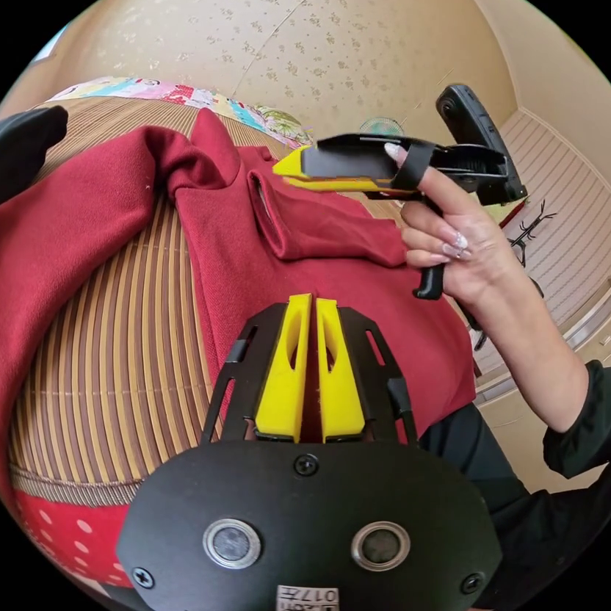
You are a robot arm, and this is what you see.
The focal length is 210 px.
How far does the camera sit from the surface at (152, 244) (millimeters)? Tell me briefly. The camera depth at the surface at (152, 244) is 145mm.
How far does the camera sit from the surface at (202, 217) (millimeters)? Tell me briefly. The camera depth at the surface at (202, 217) is 169mm.
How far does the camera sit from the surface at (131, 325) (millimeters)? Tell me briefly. The camera depth at the surface at (131, 325) is 105mm.
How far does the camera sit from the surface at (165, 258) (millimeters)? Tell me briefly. The camera depth at the surface at (165, 258) is 146mm.
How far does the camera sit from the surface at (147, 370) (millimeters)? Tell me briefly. The camera depth at the surface at (147, 370) is 98mm.
